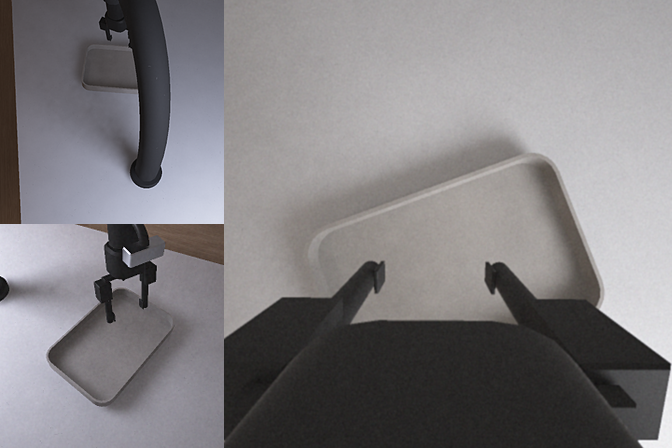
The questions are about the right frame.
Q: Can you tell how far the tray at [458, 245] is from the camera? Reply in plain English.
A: In camera coordinates, the tray at [458, 245] has a depth of 26.1 cm.
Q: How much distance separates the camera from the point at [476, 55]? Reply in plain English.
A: The point at [476, 55] sits 27.8 cm from the camera.
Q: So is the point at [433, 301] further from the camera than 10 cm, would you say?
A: yes
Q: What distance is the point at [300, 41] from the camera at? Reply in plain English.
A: From the lens, the point at [300, 41] is about 26.0 cm away.
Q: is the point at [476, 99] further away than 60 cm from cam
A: no
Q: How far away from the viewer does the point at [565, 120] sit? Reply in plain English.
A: From the lens, the point at [565, 120] is about 28.4 cm away.
